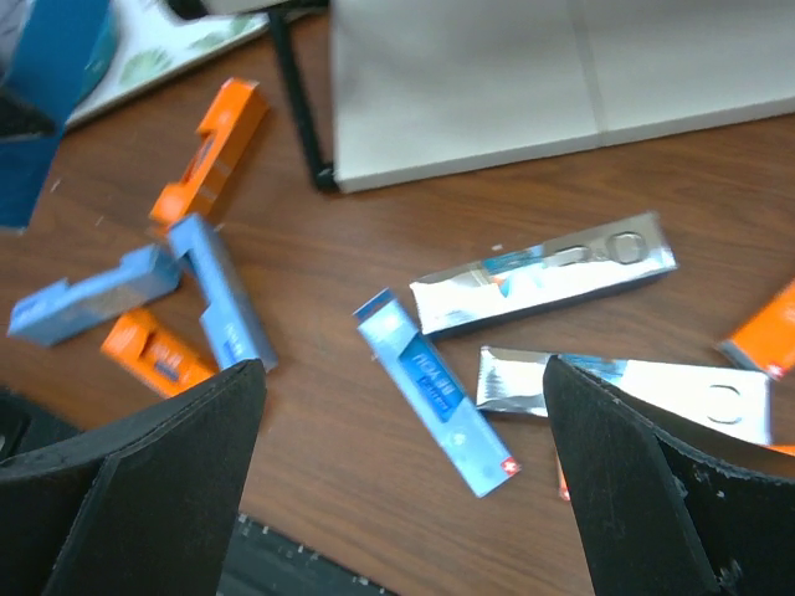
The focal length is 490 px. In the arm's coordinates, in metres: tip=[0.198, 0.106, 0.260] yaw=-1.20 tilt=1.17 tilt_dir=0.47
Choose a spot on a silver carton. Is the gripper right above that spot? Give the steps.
Silver carton: pixel (616, 255)
Going straight down, the gripper lands at: (475, 411)
Gap right in the image ≈ 0.108 m
Gap up in the image ≈ 0.109 m
Image right, in the arm's axes = (cos(yaw), sin(yaw)) = (cos(-1.20), sin(-1.20)) = (0.362, -0.932)
Image up, in the arm's axes = (-sin(yaw), cos(yaw)) = (0.932, 0.362)
Move = gap right × image right + gap up × image up = 0.108 × (0.362, -0.932) + 0.109 × (0.932, 0.362) = (0.141, -0.061) m
Target = tip + move = (0.198, 0.106) + (0.141, -0.061) = (0.339, 0.045) m
Distance to move = √(0.141² + (-0.061)²) = 0.154 m
Lined up (within 0.02 m)? 0.154 ≥ 0.02, so no
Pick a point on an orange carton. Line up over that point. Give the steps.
Orange carton: pixel (139, 344)
Going straight down, the gripper lands at: (475, 411)
Gap right in the image ≈ -0.300 m
Gap up in the image ≈ 0.064 m
Image right, in the arm's axes = (cos(yaw), sin(yaw)) = (cos(-1.20), sin(-1.20)) = (0.362, -0.932)
Image up, in the arm's axes = (-sin(yaw), cos(yaw)) = (0.932, 0.362)
Move = gap right × image right + gap up × image up = -0.300 × (0.362, -0.932) + 0.064 × (0.932, 0.362) = (-0.049, 0.303) m
Target = tip + move = (0.198, 0.106) + (-0.049, 0.303) = (0.149, 0.409) m
Distance to move = √((-0.049)² + 0.303²) = 0.307 m
Lined up to begin with (within 0.02 m)? 0.307 ≥ 0.02, so no
